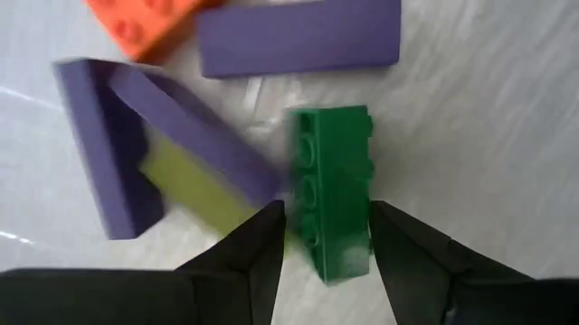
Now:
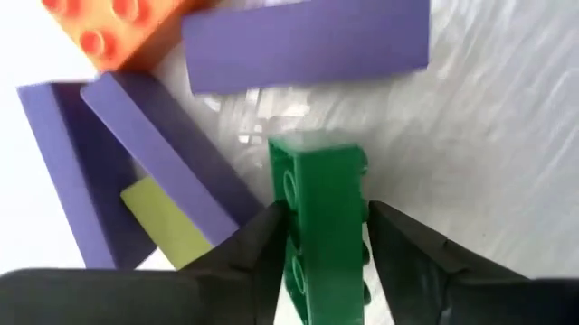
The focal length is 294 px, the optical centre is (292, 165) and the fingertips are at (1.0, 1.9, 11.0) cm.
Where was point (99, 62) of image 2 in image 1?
[127, 45]
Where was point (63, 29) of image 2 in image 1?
[98, 17]
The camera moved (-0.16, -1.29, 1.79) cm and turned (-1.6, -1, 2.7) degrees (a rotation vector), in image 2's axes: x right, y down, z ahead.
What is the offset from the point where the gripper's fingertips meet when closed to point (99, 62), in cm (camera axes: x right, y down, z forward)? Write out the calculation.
Same point in image 1: (127, 45)
Lens distortion: small
With the camera's turn undone = (127, 45) rotated by (1.6, 1, -2.7) degrees = (126, 44)
Disparity in x = 126 - 99 = 27 px
Pixels from centre = 126 - 292 = -166 px
Depth = (focal length * move right - pixels from centre * move ahead) / disparity = (294 * (-0.16) - (-166) * 1.79) / 27 = (-47.04 - (-297.14)) / 27 = 250.1 / 27 = 9.3 cm
Right of the camera = (x - centre x) * depth / focal length = (99 - 292) * 9.3 / 294 = -6.1 cm
Down from the camera = (y - centre y) * depth / focal length = (62 - 165) * 9.3 / 294 = -3.3 cm
From the fingertips = (right, down, depth) - fingertips = (-6.1, -3.3, 9.3) - (1.0, 1.9, 11.0) = (-7.1, -5.2, -1.7) cm
Between the fingers? no
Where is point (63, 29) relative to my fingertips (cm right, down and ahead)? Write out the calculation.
Same point in image 1: (98, 17)
Lens distortion: small
With the camera's turn undone = (98, 17) rotated by (1.6, 1, -2.7) degrees = (96, 18)
Disparity in x = 96 - 63 = 33 px
Pixels from centre = 96 - 292 = -196 px
Depth = (focal length * move right - pixels from centre * move ahead) / disparity = (294 * (-0.16) - (-196) * 1.79) / 33 = (-47.04 - (-350.84)) / 33 = 303.8 / 33 = 9.2 cm
Right of the camera = (x - centre x) * depth / focal length = (63 - 292) * 9.2 / 294 = -7.2 cm
Down from the camera = (y - centre y) * depth / focal length = (29 - 165) * 9.2 / 294 = -4.3 cm
From the fingertips = (right, down, depth) - fingertips = (-7.2, -4.3, 9.2) - (1.0, 1.9, 11.0) = (-8.2, -6.2, -1.8) cm
Between the fingers? no
